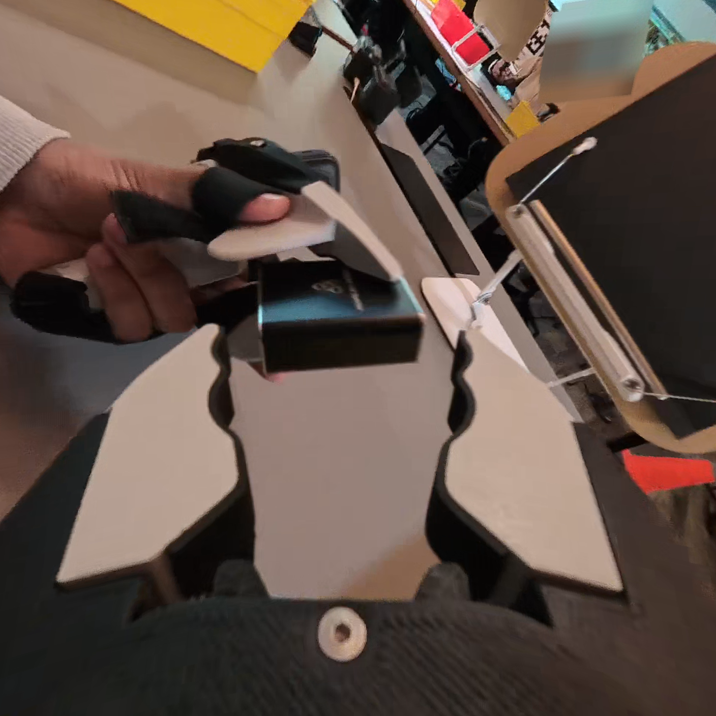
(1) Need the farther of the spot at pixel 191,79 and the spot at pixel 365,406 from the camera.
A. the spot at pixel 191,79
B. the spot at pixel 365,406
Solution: A.
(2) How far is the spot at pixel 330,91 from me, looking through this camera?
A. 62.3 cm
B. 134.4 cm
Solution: A.
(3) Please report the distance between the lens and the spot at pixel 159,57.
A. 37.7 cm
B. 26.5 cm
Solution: A.
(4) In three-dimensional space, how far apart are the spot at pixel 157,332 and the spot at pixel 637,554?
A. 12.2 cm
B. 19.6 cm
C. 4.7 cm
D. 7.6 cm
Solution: B.
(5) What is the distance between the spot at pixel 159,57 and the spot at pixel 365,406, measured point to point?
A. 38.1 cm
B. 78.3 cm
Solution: A.
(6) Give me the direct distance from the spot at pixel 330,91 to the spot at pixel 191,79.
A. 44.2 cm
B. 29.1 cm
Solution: B.
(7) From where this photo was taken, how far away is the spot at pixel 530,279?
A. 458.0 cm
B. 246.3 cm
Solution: B.
